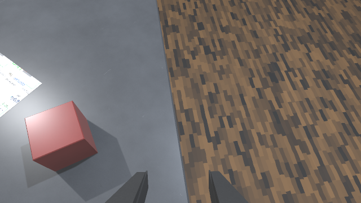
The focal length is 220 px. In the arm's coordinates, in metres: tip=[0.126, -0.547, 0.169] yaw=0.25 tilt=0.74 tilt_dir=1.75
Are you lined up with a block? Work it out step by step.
Block: pixel (60, 136)
Going straight down, the gripper lands at: (174, 200)
Offset right in the picture ≈ -0.104 m
Offset up in the picture ≈ 0.049 m
Picture right, in the arm's axes = (cos(yaw), sin(yaw)) = (cos(0.25), sin(0.25)) = (0.969, 0.247)
Picture up, in the arm's axes = (-sin(yaw), cos(yaw)) = (-0.247, 0.969)
Move = offset right * picture right + offset up * picture up = -0.104 * (0.969, 0.247) + 0.049 * (-0.247, 0.969) = (-0.113, 0.022) m
New position = tip + move = (0.126, -0.547) + (-0.113, 0.022) = (0.013, -0.525) m
Length of the move = sqrt((-0.113)^2 + 0.022^2) = 0.115 m
Lined up (within 0.02 m)? 0.115 >= 0.02, so no
